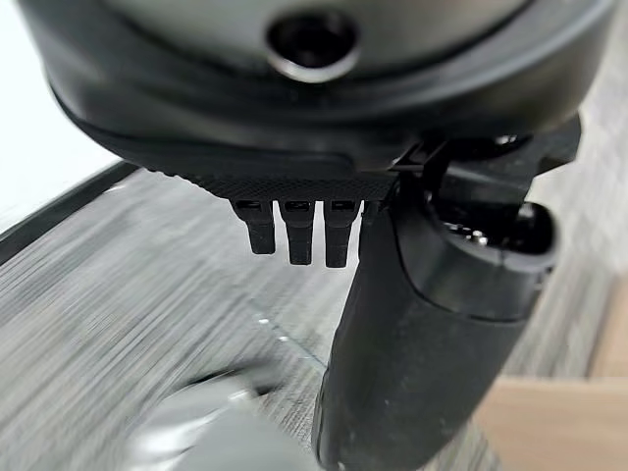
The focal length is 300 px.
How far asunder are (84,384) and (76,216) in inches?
11.19

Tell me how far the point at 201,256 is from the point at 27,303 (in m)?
0.273

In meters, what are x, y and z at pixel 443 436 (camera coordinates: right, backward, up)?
(0.030, -0.077, -0.049)

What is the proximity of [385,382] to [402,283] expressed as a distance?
0.093 ft

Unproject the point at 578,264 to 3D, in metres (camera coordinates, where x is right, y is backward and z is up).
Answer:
(0.692, -0.823, -0.047)

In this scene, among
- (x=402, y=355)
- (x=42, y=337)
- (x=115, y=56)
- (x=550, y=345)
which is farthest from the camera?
(x=550, y=345)

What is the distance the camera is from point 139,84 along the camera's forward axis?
1.87 inches

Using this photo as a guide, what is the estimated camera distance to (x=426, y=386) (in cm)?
6.8

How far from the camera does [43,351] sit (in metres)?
0.473

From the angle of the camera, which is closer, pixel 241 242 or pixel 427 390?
pixel 427 390

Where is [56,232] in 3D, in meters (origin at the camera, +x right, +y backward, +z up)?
(-0.469, -0.516, 0.027)

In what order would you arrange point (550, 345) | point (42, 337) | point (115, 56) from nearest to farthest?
point (115, 56), point (42, 337), point (550, 345)

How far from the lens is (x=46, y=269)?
0.500 m

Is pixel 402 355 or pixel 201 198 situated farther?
pixel 201 198

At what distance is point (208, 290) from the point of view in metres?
0.555

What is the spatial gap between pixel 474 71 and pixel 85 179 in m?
0.682

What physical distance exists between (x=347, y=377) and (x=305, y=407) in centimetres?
52.5

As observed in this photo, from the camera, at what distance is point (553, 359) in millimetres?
725

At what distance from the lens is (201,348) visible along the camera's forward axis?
0.522m

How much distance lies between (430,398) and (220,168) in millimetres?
69

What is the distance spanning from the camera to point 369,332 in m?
0.072

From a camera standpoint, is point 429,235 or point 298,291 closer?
point 429,235

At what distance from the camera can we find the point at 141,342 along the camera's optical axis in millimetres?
503
